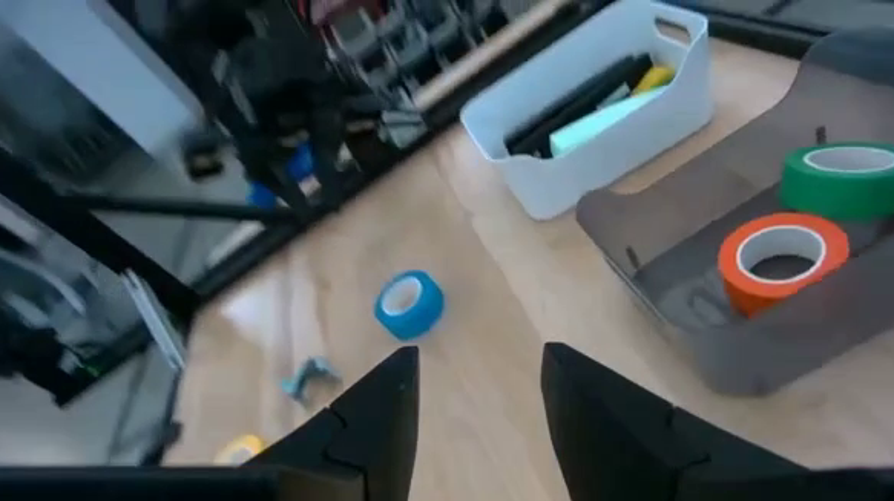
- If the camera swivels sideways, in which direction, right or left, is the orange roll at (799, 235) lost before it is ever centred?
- left
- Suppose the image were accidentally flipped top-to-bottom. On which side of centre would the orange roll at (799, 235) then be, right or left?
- right
